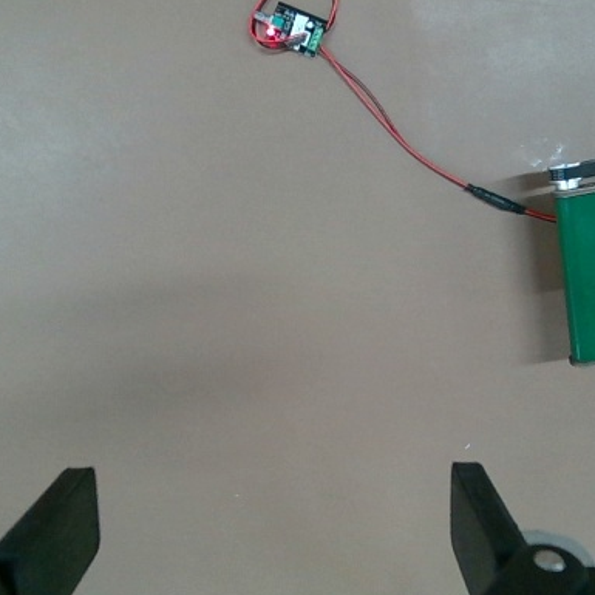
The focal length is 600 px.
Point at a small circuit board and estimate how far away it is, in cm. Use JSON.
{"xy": [291, 22], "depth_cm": 54.3}
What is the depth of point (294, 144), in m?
0.57
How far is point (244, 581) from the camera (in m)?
0.66
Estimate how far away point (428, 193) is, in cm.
57.5
